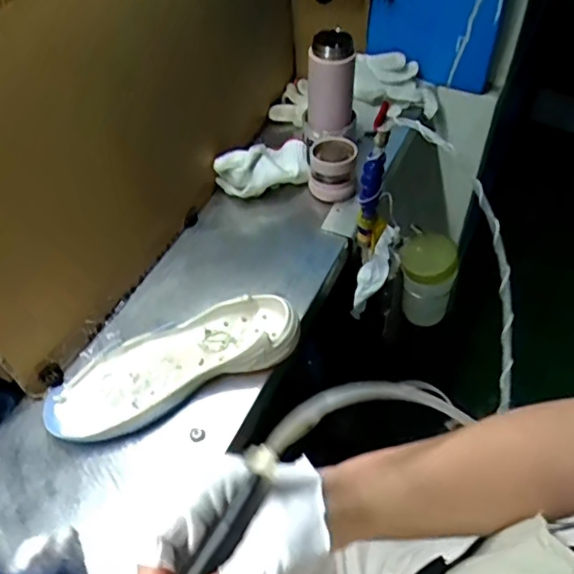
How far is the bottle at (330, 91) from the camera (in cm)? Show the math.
Opposite edges: (332, 28), (329, 135)
Physical span ≈ 14.9 cm
Span in pixels = √((332 - 329)² + (135 - 28)²) = 107 px
Focal length ≈ 580 px
Depth = focal length · physical span / span in pixels = 580 · 14.9 / 107 = 80.8 cm
